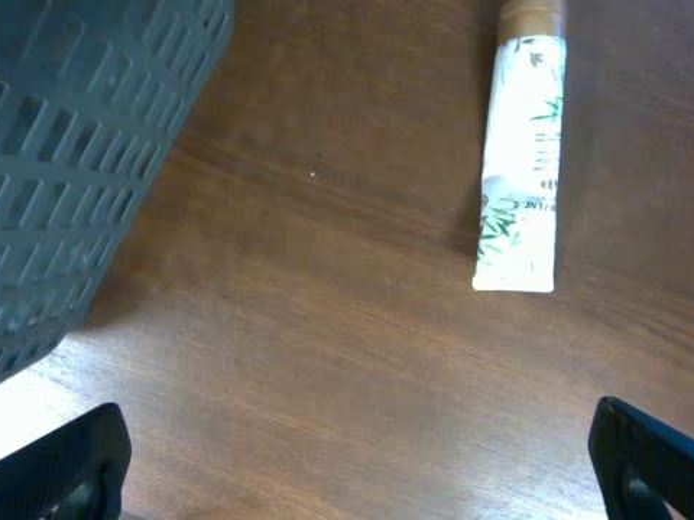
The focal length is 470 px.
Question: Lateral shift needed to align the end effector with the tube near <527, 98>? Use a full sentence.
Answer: The arm's lateral step to align the jaws with the tube near <527, 98> is 115mm right.

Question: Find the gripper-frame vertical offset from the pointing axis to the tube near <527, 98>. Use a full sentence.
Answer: For the arm to point straight at the tube near <527, 98>, its up/down shift in the gripper's frame is 30mm up.

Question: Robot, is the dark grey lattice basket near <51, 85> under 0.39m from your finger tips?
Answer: yes

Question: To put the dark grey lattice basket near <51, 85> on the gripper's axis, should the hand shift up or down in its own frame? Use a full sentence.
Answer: To aim directly at the dark grey lattice basket near <51, 85>, the end effector must shift, in its own frame, up.

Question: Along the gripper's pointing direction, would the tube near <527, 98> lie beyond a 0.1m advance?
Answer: yes

